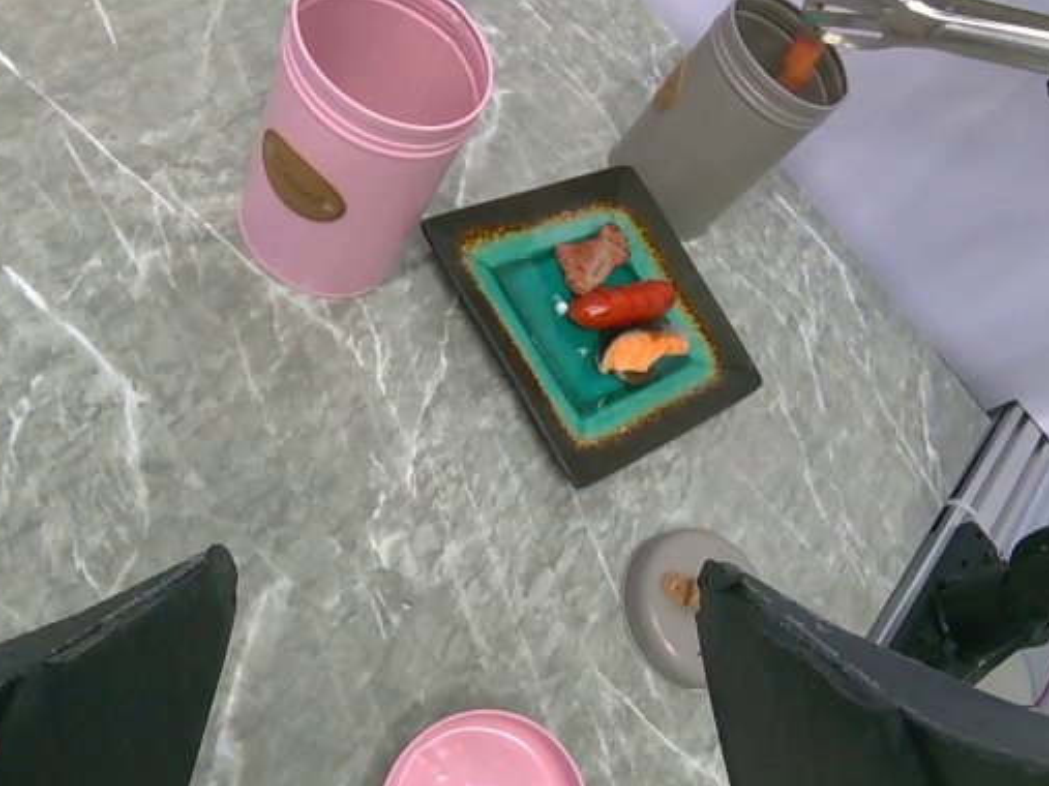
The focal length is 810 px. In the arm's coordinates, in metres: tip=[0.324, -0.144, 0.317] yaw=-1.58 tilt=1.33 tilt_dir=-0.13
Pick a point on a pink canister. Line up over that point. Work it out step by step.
Pink canister: pixel (385, 69)
Spot straight below the gripper: (236, 739)
Offset right in the picture ≈ 0.020 m
Offset up in the picture ≈ 0.360 m
Picture right, in the arm's axes = (cos(yaw), sin(yaw)) = (cos(-1.58), sin(-1.58)) = (-0.009, -1.000)
Picture up, in the arm's axes = (-sin(yaw), cos(yaw)) = (1.000, -0.009)
Move = offset right × picture right + offset up × picture up = 0.020 × (-0.009, -1.000) + 0.360 × (1.000, -0.009) = (0.360, -0.023) m
New position = tip + move = (0.324, -0.144) + (0.360, -0.023) = (0.684, -0.167) m
Distance to move = √(0.360² + (-0.023)²) = 0.361 m
Lined up before moving (within 0.02 m)? 0.361 ≥ 0.02, so no
